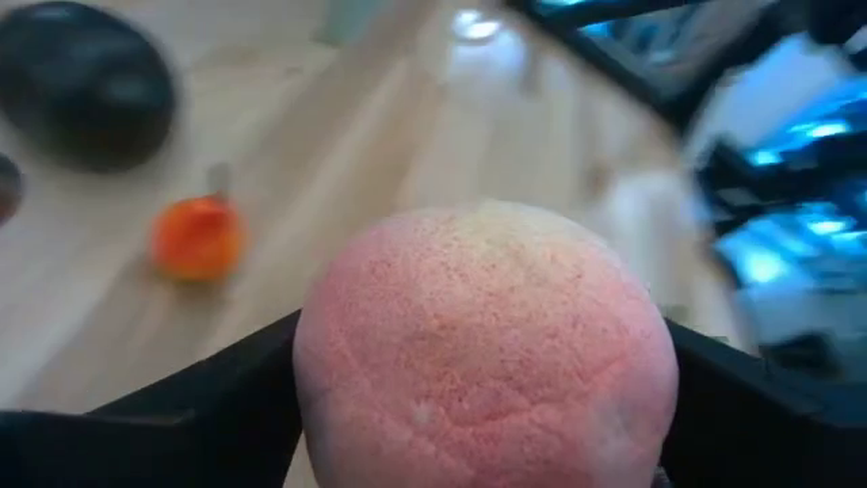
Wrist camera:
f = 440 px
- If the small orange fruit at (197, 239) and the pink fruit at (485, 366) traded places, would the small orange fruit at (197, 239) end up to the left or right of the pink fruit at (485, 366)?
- right
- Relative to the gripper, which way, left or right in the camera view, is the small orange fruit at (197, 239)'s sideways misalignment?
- left
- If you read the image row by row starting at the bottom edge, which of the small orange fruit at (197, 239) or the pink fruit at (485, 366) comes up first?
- the pink fruit
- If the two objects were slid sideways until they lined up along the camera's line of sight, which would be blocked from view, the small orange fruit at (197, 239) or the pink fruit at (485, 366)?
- the small orange fruit
